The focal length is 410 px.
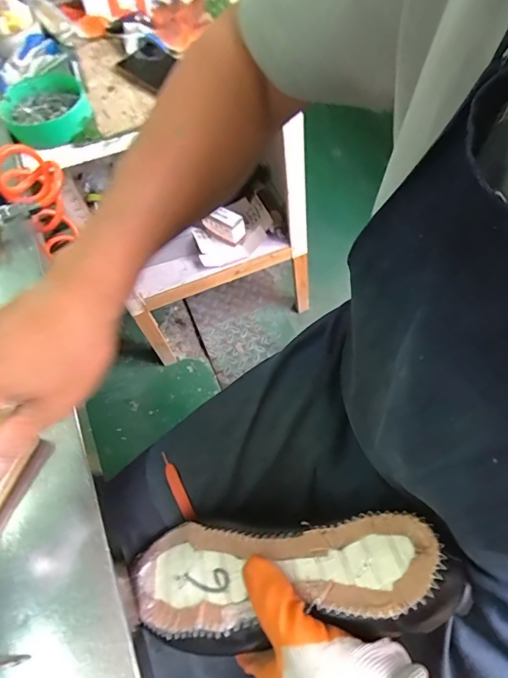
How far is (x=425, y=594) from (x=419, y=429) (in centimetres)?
10.5

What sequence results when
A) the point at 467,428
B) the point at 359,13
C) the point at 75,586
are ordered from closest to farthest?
the point at 467,428, the point at 359,13, the point at 75,586

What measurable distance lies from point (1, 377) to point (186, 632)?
0.22m

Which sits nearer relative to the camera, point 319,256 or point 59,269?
point 59,269

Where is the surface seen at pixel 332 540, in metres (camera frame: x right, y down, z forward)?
(0.057, 0.146, 0.283)

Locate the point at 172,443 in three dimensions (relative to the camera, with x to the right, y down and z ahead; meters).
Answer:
(-0.081, 0.109, 0.425)

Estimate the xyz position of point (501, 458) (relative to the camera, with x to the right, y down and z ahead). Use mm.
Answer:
(123, 60, 190)

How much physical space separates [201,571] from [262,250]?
0.78 meters

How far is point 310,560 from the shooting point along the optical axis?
0.28m

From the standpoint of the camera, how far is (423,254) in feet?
0.76

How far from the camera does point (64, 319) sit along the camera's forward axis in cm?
25.6

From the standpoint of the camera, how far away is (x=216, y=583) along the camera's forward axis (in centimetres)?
30.1

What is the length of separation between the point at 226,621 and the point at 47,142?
64.7 cm

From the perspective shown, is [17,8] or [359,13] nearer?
[359,13]

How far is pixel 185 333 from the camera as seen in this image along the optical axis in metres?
1.25

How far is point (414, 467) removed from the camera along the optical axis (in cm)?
24.5

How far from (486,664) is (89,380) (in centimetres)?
36.0

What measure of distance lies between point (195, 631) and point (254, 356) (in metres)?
0.90

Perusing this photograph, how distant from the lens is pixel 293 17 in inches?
10.22

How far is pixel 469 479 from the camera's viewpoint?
209 mm

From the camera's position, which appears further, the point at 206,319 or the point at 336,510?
the point at 206,319

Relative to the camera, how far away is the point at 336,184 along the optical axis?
1.37m

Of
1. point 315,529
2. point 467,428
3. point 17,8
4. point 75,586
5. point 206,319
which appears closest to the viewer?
point 467,428
